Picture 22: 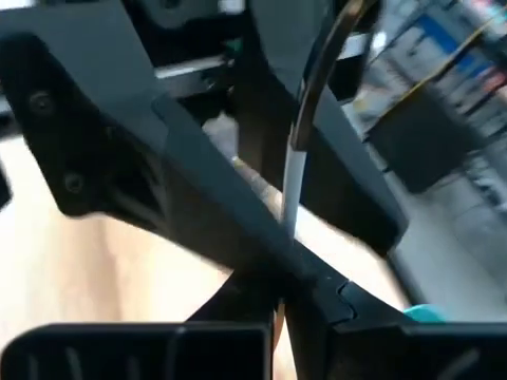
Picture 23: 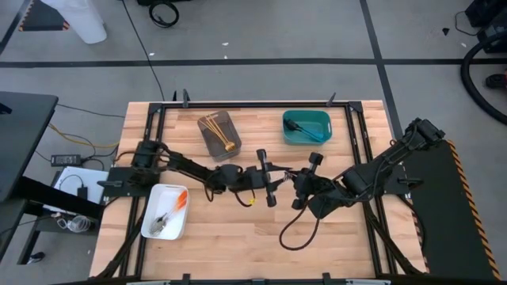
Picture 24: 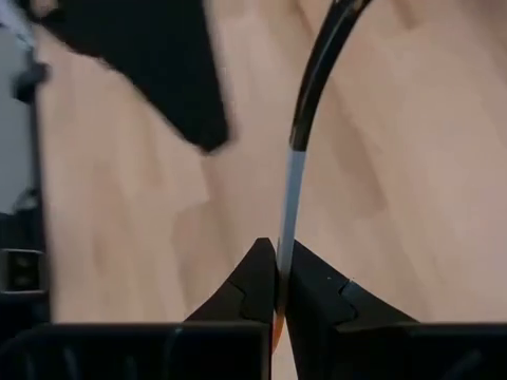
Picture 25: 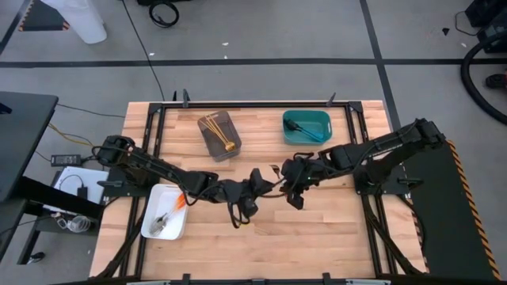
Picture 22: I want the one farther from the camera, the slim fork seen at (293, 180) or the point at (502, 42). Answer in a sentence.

Comparing how far the slim fork seen at (293, 180) and the point at (502, 42) are from the camera, the farther is the point at (502, 42).

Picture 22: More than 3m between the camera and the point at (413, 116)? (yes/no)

No.

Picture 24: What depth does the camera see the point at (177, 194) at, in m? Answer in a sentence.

Relative to the camera, the point at (177, 194) sits at a depth of 0.323m.

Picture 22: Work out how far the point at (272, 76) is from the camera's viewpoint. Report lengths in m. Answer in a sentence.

Along the camera's viewing axis, the point at (272, 76) is 0.093m out.

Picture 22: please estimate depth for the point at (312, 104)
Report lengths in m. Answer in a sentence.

By my estimate, the point at (312, 104) is 0.079m from the camera.

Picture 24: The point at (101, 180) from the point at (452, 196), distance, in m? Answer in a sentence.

The direct distance between the point at (101, 180) and the point at (452, 196) works out to 0.325m.

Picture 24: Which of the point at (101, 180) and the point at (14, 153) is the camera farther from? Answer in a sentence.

Of the two, the point at (101, 180) and the point at (14, 153), the farther is the point at (14, 153).

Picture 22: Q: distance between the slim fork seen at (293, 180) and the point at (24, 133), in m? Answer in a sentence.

The distance of the slim fork seen at (293, 180) from the point at (24, 133) is about 0.064m.

